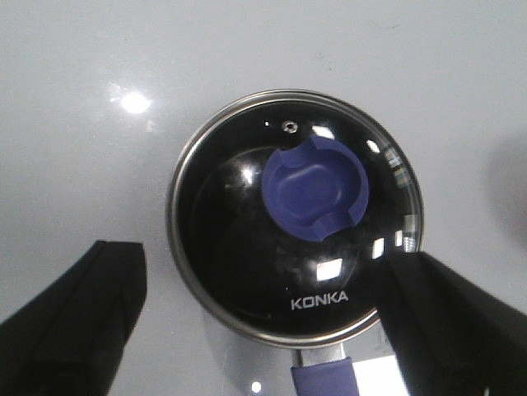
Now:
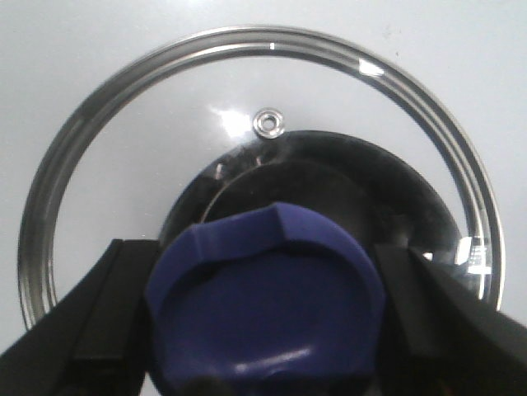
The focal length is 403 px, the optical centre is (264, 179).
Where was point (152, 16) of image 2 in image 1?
[136, 52]
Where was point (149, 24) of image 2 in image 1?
[134, 58]
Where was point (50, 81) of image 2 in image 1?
[55, 105]
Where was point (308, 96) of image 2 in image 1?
hidden
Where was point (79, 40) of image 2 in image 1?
[78, 73]
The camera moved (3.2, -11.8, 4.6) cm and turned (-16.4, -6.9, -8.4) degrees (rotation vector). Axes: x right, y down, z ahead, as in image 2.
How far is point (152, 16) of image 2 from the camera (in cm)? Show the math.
In image 1: (136, 52)
Lens distortion: small
With the camera's turn undone = (136, 52) rotated by (16.4, 6.9, 8.4) degrees = (204, -102)
Parallax in y = -102 − 16 = -118 px
Pixels from centre = -102 − 179 = -281 px
Depth = (focal length × move down − pixels from centre × move ahead) ÷ parallax = (403 × (-11.8) − (-281) × 4.6) ÷ (-118) = (-4755.4 − (-1292.6)) ÷ (-118) = -3462.8 ÷ (-118) = 29.3 cm
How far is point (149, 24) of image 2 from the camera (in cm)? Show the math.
In image 1: (134, 58)
Lens distortion: small
With the camera's turn undone = (134, 58) rotated by (16.4, 6.9, 8.4) degrees = (201, -95)
Parallax in y = -95 − 24 = -119 px
Pixels from centre = -95 − 179 = -274 px
Depth = (focal length × move down − pixels from centre × move ahead) ÷ parallax = (403 × (-11.8) − (-274) × 4.6) ÷ (-119) = (-4755.4 − (-1260.4)) ÷ (-119) = -3495 ÷ (-119) = 29.4 cm
